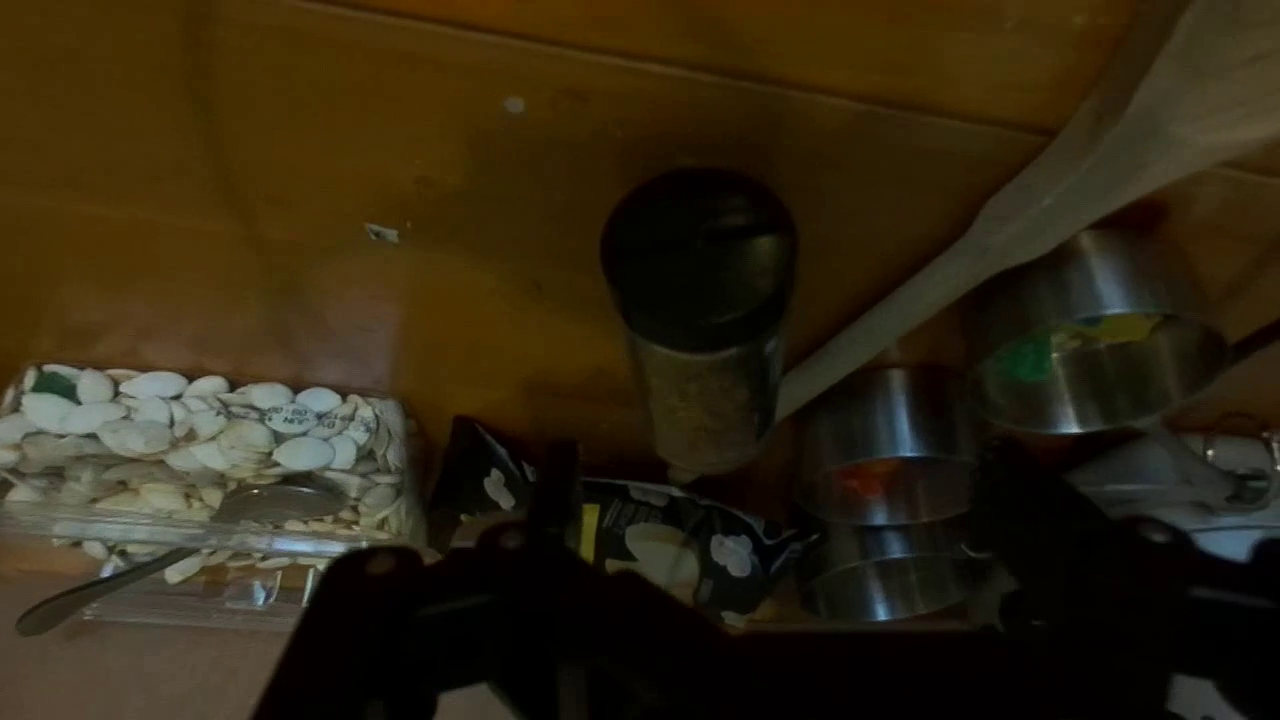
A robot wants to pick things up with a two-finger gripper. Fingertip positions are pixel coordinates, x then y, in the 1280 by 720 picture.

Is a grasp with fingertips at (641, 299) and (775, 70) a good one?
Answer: No

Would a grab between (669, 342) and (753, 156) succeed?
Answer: No

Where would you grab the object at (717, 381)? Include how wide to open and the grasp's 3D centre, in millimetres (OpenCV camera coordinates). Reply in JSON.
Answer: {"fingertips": [[598, 316], [815, 314]], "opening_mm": 60, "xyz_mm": [17, -14, 205]}

